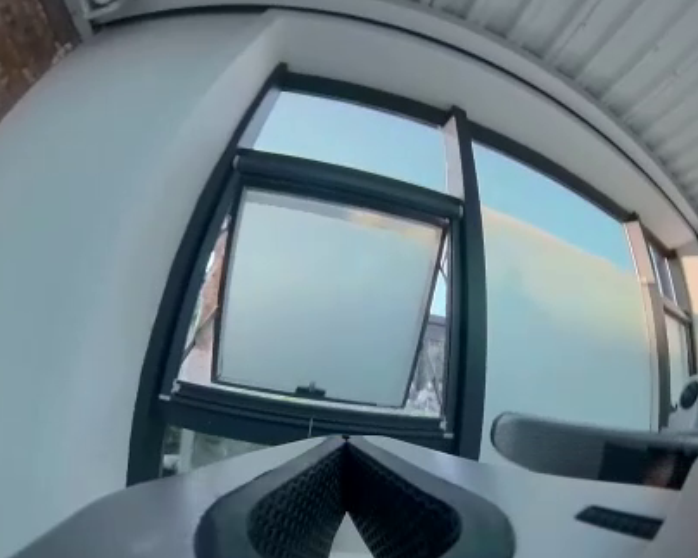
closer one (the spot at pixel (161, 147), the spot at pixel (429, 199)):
spot at pixel (161, 147)
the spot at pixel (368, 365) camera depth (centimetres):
100.9
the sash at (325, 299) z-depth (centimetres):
99.1
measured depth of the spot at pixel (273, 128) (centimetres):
105.2
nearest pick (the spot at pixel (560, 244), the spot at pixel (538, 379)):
spot at pixel (538, 379)
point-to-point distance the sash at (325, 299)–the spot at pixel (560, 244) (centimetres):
119.7
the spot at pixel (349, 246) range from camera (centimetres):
99.8
